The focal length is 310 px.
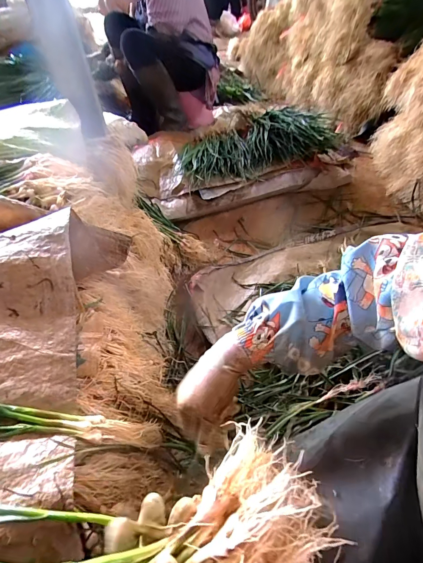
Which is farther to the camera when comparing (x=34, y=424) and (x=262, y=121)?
(x=262, y=121)

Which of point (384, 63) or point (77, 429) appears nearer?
point (77, 429)

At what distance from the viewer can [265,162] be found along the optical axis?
45.09 inches

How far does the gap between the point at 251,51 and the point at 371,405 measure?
1.952 metres

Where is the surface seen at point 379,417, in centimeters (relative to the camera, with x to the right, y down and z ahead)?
(21.1, 17.1, 39.2)

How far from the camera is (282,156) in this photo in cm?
116.9

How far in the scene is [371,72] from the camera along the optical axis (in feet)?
4.633

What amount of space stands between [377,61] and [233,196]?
95.2cm

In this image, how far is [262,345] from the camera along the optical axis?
36.3 centimetres

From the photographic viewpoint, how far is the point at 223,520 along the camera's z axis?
0.736 feet

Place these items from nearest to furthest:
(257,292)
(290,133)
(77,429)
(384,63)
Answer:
(77,429)
(257,292)
(290,133)
(384,63)

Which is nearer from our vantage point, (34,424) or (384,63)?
(34,424)

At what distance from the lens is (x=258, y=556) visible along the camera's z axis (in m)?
0.204

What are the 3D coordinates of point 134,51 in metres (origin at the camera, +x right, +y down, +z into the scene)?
(-0.296, -0.879, 1.192)

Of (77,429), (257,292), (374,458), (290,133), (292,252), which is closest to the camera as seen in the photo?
(374,458)

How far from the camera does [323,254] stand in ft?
3.377

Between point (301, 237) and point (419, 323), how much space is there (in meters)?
0.859

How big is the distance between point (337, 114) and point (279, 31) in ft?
2.126

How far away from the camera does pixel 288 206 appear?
1.212m

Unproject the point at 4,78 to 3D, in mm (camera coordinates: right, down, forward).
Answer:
(-937, -922, 1416)

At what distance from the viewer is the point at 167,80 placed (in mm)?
1347

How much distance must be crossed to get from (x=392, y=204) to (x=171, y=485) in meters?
1.212

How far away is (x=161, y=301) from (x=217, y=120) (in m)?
1.253
